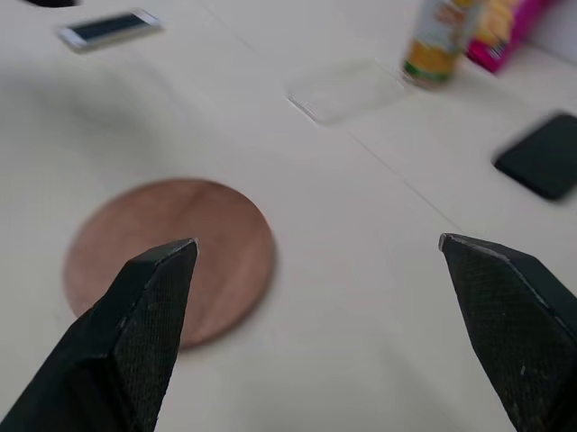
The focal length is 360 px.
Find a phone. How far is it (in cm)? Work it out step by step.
Location: (85, 36)
Endpoints: (64, 41), (157, 19)
Size in the image = sqrt((157 - 64)**2 + (41 - 19)**2) = 96 px
True size ~ 13.1 cm
Distance = focal length * true size / size in the image = 360 * 13.1 / 96 = 49.1 cm
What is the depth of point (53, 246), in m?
0.259
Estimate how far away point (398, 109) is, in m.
0.417
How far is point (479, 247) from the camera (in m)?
0.086
